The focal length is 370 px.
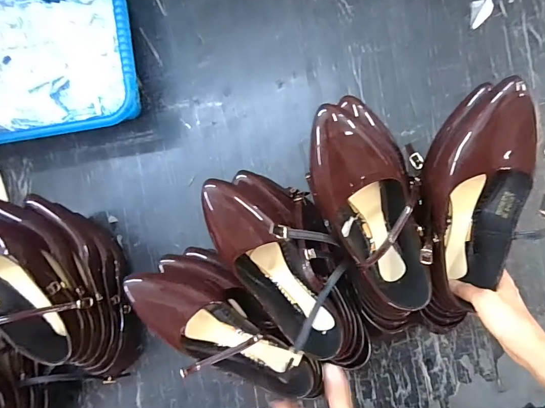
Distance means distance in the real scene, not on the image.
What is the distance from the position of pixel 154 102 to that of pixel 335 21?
29.7 centimetres

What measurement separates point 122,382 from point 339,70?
1.874ft

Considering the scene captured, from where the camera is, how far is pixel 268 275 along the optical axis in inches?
16.52

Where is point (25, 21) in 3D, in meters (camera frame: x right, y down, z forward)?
(-0.364, -0.270, 0.598)

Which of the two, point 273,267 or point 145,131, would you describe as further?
point 145,131

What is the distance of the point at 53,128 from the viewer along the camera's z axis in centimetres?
54.1

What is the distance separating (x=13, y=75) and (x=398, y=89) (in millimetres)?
557

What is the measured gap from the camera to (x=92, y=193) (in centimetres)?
60.1

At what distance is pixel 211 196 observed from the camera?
0.350 meters

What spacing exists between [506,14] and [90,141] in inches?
25.23

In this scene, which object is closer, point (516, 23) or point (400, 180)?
point (400, 180)

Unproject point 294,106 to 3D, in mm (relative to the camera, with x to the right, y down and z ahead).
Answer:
(35, -143, 555)

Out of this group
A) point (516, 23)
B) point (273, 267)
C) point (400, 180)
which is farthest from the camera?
point (516, 23)

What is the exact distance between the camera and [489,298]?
1.189ft

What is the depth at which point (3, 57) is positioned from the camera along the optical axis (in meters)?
0.585

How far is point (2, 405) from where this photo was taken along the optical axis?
0.501m

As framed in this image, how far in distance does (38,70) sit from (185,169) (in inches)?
10.11

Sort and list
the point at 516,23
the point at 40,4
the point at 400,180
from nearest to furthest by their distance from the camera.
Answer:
the point at 400,180 → the point at 516,23 → the point at 40,4

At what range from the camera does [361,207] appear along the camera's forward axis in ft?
1.217

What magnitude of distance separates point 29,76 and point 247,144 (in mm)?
331

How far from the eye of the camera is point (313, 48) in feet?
1.825

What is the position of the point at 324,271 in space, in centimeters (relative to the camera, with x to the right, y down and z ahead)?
(5.7, 7.4, 39.6)

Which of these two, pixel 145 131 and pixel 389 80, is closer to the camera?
pixel 389 80
